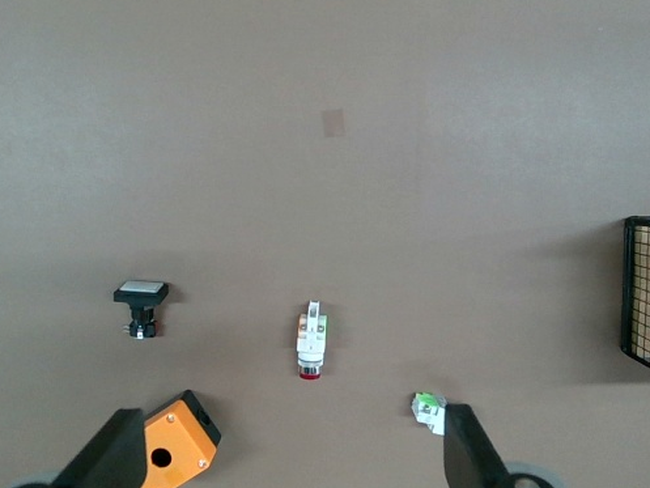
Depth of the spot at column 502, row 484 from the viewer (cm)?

11.0 cm

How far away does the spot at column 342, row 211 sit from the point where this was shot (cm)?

56.9 cm

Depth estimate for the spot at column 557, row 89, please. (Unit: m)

0.551 m

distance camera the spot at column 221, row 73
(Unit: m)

0.552 m

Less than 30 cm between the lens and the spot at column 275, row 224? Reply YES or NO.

NO

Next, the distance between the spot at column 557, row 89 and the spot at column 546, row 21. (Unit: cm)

7.5 cm

